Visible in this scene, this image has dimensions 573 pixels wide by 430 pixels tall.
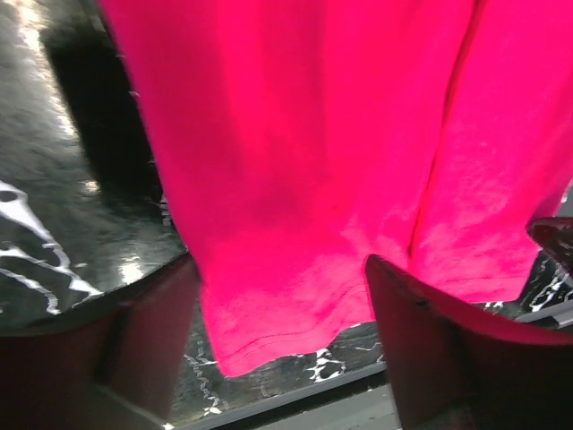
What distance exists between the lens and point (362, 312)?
8.57 inches

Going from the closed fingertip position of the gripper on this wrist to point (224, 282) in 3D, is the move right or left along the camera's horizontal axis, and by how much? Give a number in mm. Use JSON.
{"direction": "left", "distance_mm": 26}

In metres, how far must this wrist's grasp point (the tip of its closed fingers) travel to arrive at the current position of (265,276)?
0.017

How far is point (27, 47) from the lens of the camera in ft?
0.314

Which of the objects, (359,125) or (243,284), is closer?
(359,125)

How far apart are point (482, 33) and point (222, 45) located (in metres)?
0.099

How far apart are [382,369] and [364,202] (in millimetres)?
195

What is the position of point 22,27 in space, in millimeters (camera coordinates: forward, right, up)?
(93, -71, 51)

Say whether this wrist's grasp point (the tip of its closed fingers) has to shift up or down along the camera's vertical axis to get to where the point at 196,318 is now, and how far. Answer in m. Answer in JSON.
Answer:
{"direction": "down", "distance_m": 0.033}

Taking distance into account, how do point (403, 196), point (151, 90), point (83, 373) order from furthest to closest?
point (403, 196) > point (151, 90) > point (83, 373)

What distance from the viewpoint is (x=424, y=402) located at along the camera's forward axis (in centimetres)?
8.9

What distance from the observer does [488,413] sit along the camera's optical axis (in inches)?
2.57

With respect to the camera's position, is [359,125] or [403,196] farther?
[403,196]

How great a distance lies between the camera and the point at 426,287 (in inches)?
4.14

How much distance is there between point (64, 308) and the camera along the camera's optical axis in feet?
0.497

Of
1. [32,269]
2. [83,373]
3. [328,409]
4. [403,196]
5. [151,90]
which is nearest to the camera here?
[83,373]

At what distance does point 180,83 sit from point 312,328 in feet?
0.481

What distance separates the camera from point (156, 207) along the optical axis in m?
0.137

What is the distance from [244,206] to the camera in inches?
5.51

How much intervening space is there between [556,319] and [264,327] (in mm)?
344

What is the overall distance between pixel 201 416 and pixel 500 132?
25.7 centimetres

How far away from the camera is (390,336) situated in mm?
117

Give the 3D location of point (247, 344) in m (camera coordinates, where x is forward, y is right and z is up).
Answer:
(0.185, -0.021, -0.067)

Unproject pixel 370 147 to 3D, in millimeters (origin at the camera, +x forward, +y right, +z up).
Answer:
(147, 35, 30)

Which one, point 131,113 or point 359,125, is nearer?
point 131,113

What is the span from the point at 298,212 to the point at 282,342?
0.271 ft

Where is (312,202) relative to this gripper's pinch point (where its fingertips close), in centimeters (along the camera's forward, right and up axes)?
(0.5, 1.3, 2.6)
